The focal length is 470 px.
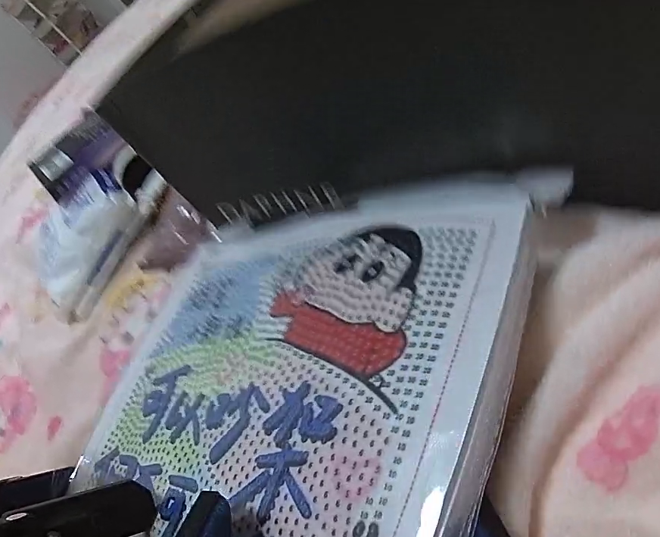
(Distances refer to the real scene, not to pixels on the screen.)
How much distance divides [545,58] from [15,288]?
442mm

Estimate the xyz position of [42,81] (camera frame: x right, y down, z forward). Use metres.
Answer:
(-1.539, -1.131, 2.081)

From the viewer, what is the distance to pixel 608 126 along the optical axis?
137 mm

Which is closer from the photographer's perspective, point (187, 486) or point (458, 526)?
point (458, 526)

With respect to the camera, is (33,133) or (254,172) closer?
(254,172)

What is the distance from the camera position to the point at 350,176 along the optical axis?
200 millimetres

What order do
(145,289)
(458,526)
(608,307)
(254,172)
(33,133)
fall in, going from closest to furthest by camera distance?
(458,526) < (608,307) < (254,172) < (145,289) < (33,133)

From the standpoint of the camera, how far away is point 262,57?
159mm

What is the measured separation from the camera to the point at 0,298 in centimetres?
37.9

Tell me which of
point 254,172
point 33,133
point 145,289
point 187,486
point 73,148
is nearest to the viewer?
point 187,486

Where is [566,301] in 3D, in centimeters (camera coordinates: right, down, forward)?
(7.4, 0.7, 13.3)

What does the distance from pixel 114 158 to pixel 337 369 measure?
11.28 inches

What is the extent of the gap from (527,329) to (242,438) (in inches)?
4.02

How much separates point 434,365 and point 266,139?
0.119 m

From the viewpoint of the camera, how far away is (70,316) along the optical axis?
287 millimetres

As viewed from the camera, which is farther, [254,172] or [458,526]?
[254,172]

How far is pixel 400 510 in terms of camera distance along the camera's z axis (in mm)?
109

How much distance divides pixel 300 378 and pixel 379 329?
3.2cm

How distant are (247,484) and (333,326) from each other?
0.062 meters

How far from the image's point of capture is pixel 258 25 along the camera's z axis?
147mm

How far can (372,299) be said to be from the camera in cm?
16.4

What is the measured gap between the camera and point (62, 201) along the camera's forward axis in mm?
335

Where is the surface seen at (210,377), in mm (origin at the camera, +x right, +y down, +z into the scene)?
(-48, 43, 180)
